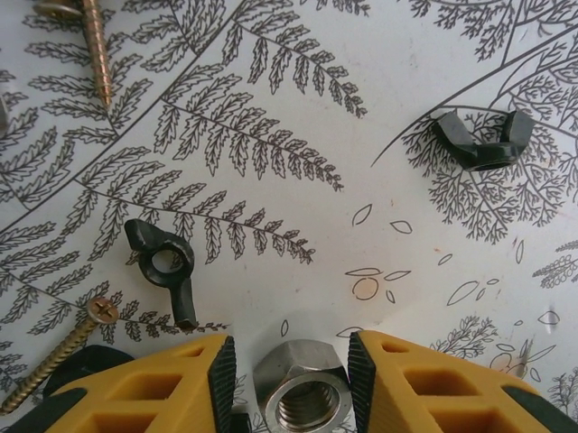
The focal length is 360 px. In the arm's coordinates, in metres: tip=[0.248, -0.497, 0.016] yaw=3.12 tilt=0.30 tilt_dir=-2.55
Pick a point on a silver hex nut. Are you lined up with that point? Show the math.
Silver hex nut: pixel (300, 397)
Spot straight below the gripper: (292, 349)
Gap right in the picture ~ 0.001 m
Gap up in the picture ~ -0.015 m
Picture right, in the arm's axes = (cos(yaw), sin(yaw)) = (cos(3.12), sin(3.12)) = (-1.000, 0.022)
Picture up, in the arm's axes = (-sin(yaw), cos(yaw)) = (-0.022, -1.000)
Move = gap right * picture right + gap up * picture up = 0.001 * (-1.000, 0.022) + (-0.015) * (-0.022, -1.000) = (-0.001, 0.015) m
Goal = tip + move = (0.248, -0.497) + (-0.001, 0.015) = (0.247, -0.482) m
Distance to move = sqrt((-0.001)**2 + 0.015**2) = 0.015 m
Lined up (within 0.02 m)? 0.015 < 0.02, so yes
